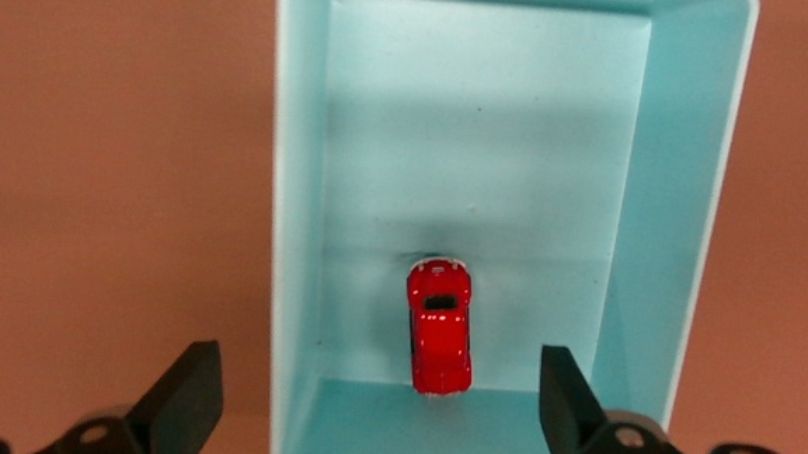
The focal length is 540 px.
Q1. Estimate depth: the red beetle toy. Answer in millimeters. Answer in a sentence.
A1. Relative to the camera, the red beetle toy sits at a depth of 380 mm.

Q2. I need the width of the red beetle toy. Answer in millimeters. Answer in a sentence.
A2. The width across the red beetle toy works out to 40 mm.

Q3. how long is the red beetle toy
Answer in millimeters. Answer in a sentence.
A3. The longest side of the red beetle toy is approximately 102 mm.

